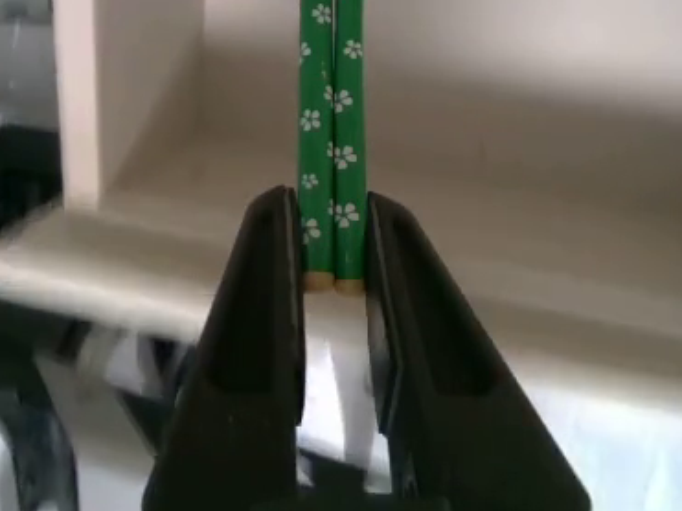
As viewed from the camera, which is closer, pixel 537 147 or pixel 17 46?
pixel 537 147

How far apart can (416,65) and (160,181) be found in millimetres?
166

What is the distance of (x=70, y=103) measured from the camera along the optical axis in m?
0.260

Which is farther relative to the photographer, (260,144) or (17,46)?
(17,46)

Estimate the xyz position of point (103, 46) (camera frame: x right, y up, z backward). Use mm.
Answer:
(-105, 92, -254)

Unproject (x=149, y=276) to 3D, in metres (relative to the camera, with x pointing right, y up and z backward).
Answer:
(-0.082, -0.009, -0.251)

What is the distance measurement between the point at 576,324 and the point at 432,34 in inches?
7.34

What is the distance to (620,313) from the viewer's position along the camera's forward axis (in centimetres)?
28.3

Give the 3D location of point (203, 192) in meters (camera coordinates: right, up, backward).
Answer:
(-0.074, 0.034, -0.315)

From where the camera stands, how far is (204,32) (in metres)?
0.359

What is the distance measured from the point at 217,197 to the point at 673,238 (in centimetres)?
25.2

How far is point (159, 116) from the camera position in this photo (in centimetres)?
32.5

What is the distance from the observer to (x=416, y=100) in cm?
36.9

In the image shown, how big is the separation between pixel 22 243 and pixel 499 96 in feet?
0.901

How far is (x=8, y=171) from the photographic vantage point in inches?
24.29

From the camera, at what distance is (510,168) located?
1.241 feet

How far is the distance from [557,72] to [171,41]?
0.222m

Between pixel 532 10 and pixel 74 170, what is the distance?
10.42 inches

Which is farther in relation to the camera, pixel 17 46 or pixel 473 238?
pixel 17 46

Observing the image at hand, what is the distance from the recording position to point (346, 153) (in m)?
0.147

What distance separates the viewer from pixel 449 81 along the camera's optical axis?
364 millimetres
